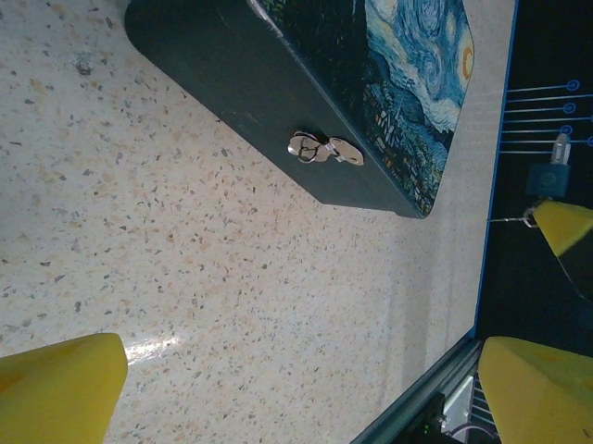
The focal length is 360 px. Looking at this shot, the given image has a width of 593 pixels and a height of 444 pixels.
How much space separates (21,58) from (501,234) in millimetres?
732

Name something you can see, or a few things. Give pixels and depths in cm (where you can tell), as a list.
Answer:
- tin (231, 75): 13.8 cm
- small blue padlock (547, 178): 62.3 cm
- small silver clasp (325, 147): 16.4 cm
- key (530, 218)

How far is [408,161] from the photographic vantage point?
0.18 metres

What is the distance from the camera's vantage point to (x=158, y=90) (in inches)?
6.20

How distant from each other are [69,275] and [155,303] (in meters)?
0.04

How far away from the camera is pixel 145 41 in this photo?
0.14m

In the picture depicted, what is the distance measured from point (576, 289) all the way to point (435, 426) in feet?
1.10

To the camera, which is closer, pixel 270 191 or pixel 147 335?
pixel 147 335

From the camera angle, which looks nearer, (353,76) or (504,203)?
(353,76)

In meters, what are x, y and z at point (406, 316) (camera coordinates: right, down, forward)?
(0.123, 0.106, 0.401)

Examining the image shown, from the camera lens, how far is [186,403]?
190 mm

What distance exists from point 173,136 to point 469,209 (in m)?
0.49

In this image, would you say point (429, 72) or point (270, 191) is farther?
point (270, 191)

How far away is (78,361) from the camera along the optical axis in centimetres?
7.5

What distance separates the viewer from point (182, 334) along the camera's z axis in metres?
0.18

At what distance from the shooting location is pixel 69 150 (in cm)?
13.4

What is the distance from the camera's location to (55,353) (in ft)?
0.25

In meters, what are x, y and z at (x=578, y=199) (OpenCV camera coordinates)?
(0.472, -0.037, 0.596)
